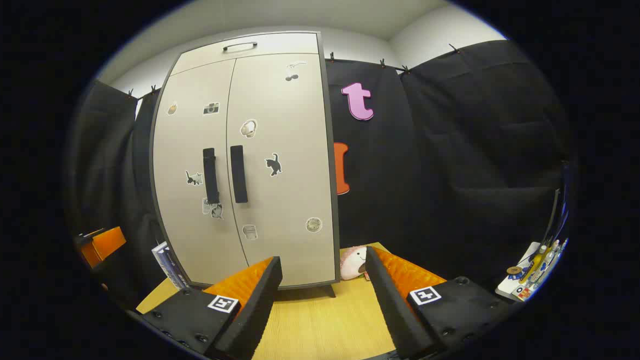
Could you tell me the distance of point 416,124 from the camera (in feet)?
3.063

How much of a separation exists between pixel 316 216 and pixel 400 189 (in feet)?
2.575

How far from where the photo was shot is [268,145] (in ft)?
1.362

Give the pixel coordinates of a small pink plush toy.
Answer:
[353,261]

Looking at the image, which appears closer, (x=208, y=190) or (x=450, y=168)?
(x=208, y=190)

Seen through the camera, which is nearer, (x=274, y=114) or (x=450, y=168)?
(x=274, y=114)

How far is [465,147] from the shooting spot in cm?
66.8

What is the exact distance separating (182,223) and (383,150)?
1.069m

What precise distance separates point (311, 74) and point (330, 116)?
160 millimetres

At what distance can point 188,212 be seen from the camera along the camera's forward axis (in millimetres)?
387

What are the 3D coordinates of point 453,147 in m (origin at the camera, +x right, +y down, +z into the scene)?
(0.731, -0.201, 0.730)

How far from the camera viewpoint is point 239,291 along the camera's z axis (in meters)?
0.082

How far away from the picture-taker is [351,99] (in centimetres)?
92.4

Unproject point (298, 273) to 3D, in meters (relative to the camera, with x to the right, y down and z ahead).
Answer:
(-0.067, 0.340, 0.482)

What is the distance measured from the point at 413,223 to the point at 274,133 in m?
1.055

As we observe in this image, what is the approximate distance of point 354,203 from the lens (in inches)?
37.93

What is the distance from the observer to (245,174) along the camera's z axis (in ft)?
1.349

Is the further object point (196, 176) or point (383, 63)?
point (383, 63)
